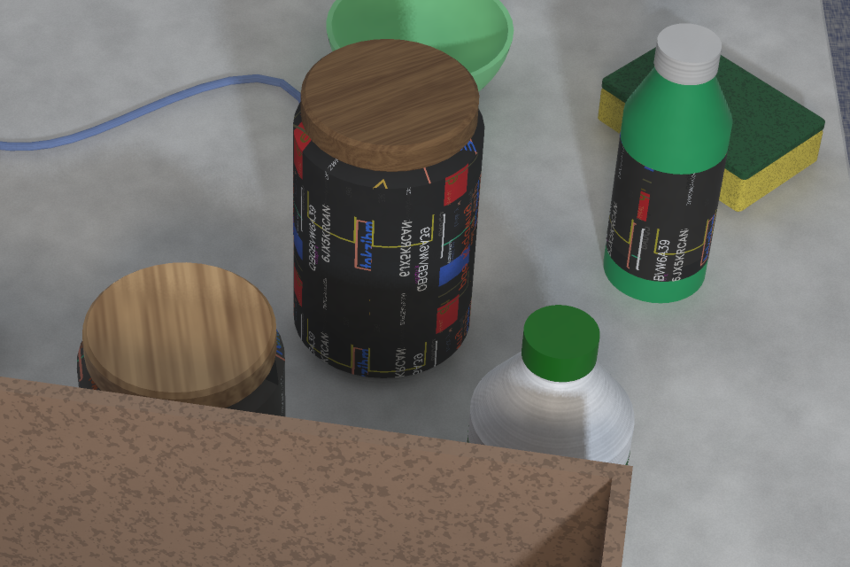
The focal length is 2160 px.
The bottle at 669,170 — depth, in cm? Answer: about 102.0 cm
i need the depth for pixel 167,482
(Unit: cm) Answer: about 80.8 cm
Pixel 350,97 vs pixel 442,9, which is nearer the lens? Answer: pixel 350,97
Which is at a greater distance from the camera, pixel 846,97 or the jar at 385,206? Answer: pixel 846,97
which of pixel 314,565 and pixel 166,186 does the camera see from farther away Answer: pixel 166,186
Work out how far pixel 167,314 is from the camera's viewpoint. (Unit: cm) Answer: about 92.0 cm
